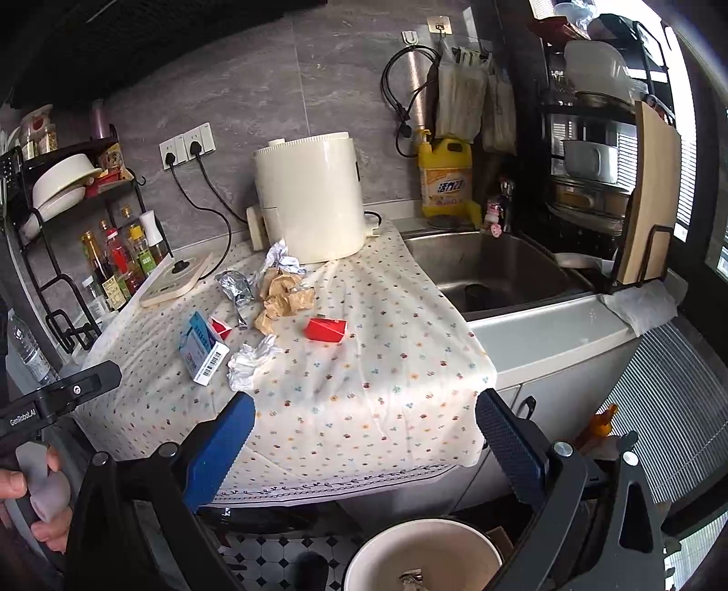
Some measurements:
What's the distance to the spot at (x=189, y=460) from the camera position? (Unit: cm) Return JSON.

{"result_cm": 6.3}

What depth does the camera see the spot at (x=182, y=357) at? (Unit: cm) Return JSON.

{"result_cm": 37.0}

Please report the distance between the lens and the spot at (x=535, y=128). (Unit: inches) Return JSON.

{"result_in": 19.6}

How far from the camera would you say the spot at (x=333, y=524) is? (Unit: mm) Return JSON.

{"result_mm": 721}

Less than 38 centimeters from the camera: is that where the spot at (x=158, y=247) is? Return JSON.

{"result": false}

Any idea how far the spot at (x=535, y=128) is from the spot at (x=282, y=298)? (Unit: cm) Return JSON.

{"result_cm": 72.3}

